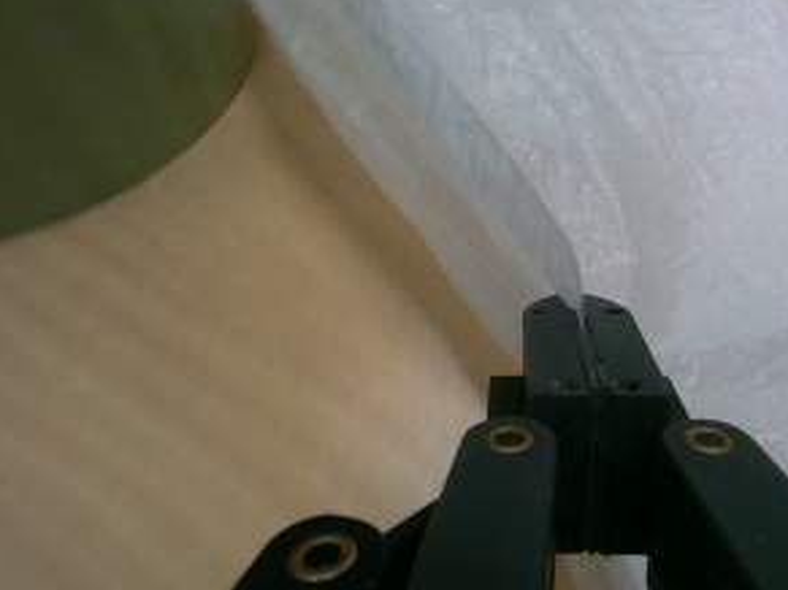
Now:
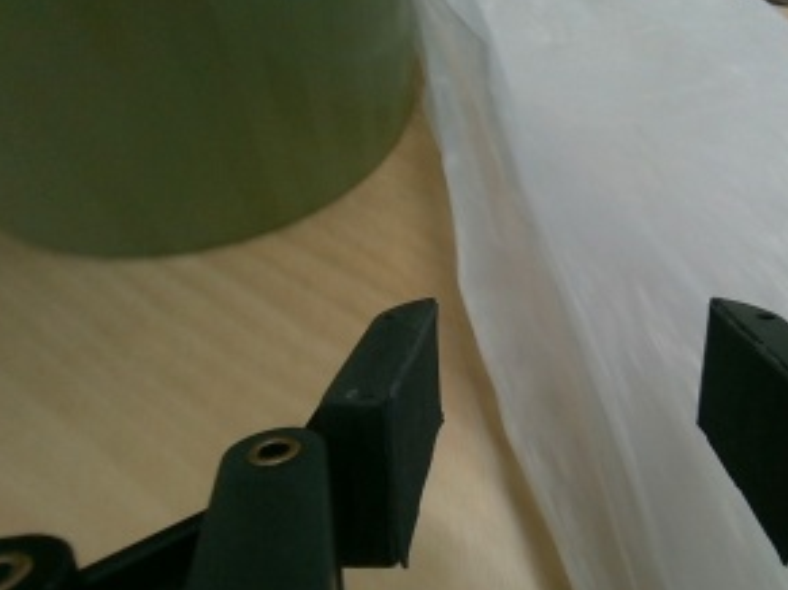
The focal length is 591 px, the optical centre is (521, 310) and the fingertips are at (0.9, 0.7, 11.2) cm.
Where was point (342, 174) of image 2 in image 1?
[183, 122]
